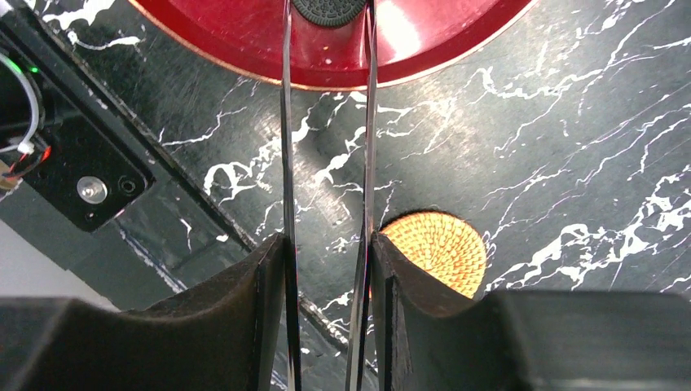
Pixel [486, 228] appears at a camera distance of 27.2 centimeters.
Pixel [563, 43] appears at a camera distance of 22.4 centimeters.
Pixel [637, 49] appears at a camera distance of 22.6 centimeters.
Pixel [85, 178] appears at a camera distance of 24.3 centimeters.
